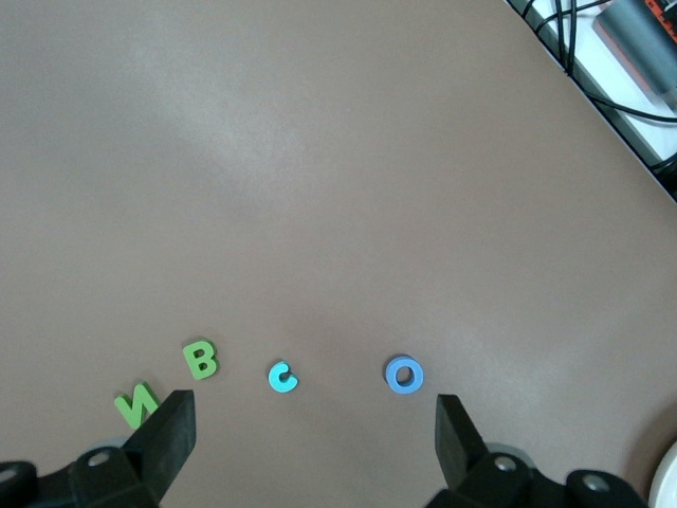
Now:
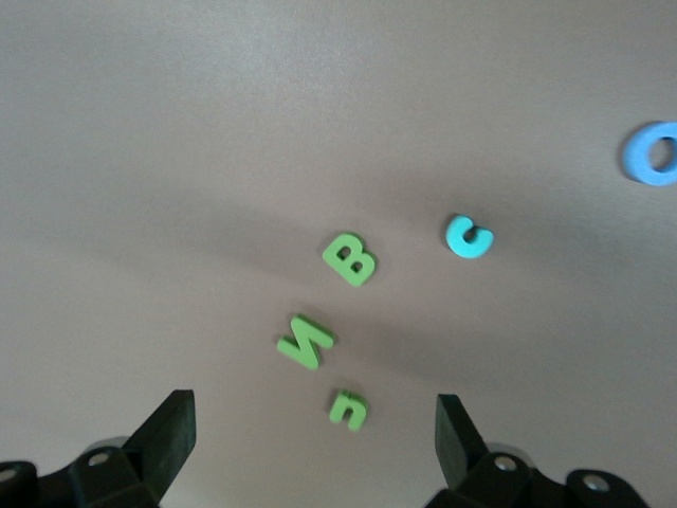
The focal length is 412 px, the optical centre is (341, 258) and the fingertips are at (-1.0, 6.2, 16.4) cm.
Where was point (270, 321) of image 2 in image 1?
[120, 378]
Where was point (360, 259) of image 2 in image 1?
[207, 362]
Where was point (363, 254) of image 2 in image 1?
[211, 359]
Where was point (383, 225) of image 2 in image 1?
[233, 346]
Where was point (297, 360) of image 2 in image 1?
[125, 417]
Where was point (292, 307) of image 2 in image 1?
[142, 375]
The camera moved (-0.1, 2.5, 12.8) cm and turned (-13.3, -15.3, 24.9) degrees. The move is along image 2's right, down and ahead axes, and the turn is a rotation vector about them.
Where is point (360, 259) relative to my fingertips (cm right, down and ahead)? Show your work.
Match in image 1: (207, 362)
Lens distortion: small
Corrected for the turn = (207, 362) rotated by (13.3, 15.3, -24.9) degrees = (353, 285)
Disparity in y = 285 - 259 = 26 px
Pixels from centre = 285 - 258 = 27 px
Depth = (focal length * move down - pixels from centre * move ahead) / disparity = (412 * 2.5 - 27 * 12.8) / 26 = (1030 - 345.6) / 26 = 684.4 / 26 = 26.3 cm
Right of the camera = (x - centre x) * depth / focal length = (360 - 341) * 26.3 / 412 = 1.2 cm
Down from the camera = (y - centre y) * depth / focal length = (259 - 258) * 26.3 / 412 = 0.1 cm
From the fingertips = (right, down, depth) - fingertips = (1.2, 0.1, 26.3) - (-1.0, 6.2, 16.4) = (2.2, -6.1, 9.9) cm
Is that point where the fingertips would close? no
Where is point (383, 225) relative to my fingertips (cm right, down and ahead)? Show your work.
Match in image 1: (233, 346)
Lens distortion: small
Corrected for the turn = (233, 346) rotated by (13.3, 15.3, -24.9) degrees = (368, 263)
Disparity in y = 263 - 225 = 38 px
Pixels from centre = 263 - 258 = 5 px
Depth = (focal length * move down - pixels from centre * move ahead) / disparity = (412 * 2.5 - 5 * 12.8) / 38 = (1030 - 64) / 38 = 966 / 38 = 25.4 cm
Right of the camera = (x - centre x) * depth / focal length = (383 - 341) * 25.4 / 412 = 2.6 cm
Down from the camera = (y - centre y) * depth / focal length = (225 - 258) * 25.4 / 412 = -2.0 cm
From the fingertips = (right, down, depth) - fingertips = (2.6, -2.0, 25.4) - (-1.0, 6.2, 16.4) = (3.6, -8.2, 9.0) cm
Is that point where the fingertips would close? no
